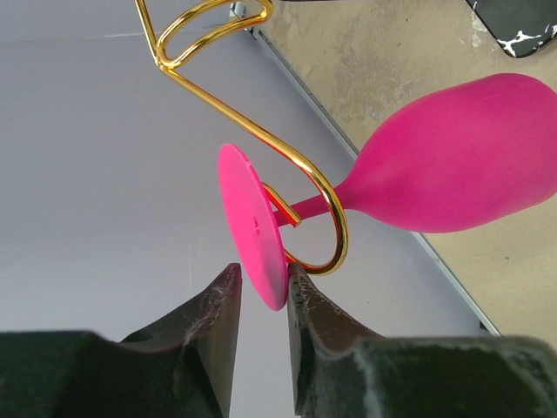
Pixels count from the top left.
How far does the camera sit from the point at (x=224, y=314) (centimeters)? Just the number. 10.0
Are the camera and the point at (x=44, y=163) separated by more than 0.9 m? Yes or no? no
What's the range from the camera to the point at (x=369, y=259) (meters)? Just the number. 0.456
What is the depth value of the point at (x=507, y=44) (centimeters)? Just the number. 27.9
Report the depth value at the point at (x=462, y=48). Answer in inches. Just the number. 12.7
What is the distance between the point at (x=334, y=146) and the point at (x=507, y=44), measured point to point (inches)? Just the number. 10.8
